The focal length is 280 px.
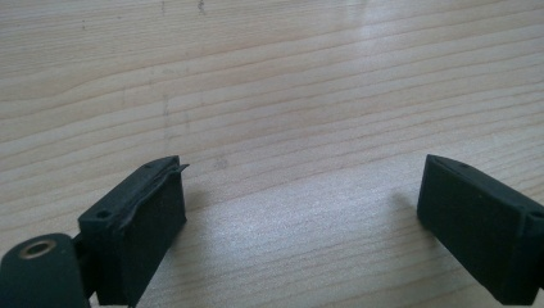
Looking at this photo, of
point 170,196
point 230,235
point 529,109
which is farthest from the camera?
point 529,109

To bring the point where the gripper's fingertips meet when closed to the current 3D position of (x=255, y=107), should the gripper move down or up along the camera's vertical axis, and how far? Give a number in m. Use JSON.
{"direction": "up", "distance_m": 0.029}

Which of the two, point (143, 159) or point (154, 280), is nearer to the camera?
point (154, 280)

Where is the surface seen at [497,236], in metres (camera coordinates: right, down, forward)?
(0.053, 0.019, 0.065)

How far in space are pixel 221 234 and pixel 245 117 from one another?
5.1 cm

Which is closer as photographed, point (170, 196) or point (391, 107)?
point (170, 196)

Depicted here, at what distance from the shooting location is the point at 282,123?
12.3 centimetres

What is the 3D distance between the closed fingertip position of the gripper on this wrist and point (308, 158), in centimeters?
0.8

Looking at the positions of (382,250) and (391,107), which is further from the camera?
(391,107)

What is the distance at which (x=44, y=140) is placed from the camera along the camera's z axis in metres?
0.12

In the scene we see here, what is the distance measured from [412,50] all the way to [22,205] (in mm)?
187

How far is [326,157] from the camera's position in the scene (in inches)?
4.57

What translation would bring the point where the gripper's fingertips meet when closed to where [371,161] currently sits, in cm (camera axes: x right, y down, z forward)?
(3.1, -0.5, 0.1)

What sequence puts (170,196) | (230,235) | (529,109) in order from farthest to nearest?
1. (529,109)
2. (230,235)
3. (170,196)

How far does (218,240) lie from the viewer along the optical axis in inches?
4.01

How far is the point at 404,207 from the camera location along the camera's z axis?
10.6 cm

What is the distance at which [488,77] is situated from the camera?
0.433 feet

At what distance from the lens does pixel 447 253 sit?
0.325ft

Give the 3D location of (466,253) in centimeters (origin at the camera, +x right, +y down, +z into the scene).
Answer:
(5.2, 2.7, 7.4)

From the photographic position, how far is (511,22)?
0.486 feet

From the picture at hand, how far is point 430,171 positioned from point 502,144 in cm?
5.8

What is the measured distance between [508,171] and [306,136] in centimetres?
8.3

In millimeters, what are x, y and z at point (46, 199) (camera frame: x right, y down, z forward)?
(-89, 18, 109)

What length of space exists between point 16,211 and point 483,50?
0.726 feet

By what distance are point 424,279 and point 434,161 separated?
0.04 metres

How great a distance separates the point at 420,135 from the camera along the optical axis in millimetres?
119

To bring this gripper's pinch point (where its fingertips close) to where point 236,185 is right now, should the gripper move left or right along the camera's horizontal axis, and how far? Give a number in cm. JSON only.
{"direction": "left", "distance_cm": 2.4}
